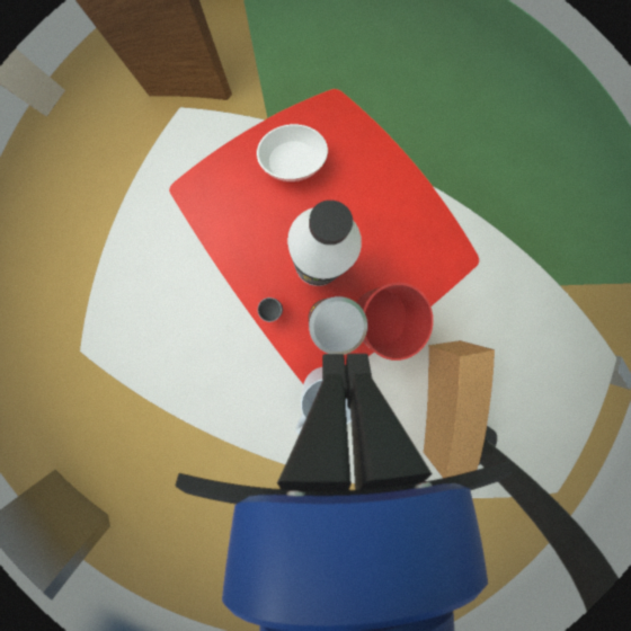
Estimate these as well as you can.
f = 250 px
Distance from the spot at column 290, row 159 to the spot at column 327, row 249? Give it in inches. 10
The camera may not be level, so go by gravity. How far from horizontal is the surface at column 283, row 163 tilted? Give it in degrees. 0
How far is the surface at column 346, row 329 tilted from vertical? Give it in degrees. 90
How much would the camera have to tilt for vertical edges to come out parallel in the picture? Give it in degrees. 86
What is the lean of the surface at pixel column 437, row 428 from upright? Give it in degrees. 0
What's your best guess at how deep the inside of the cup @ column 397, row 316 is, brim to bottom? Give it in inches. 3
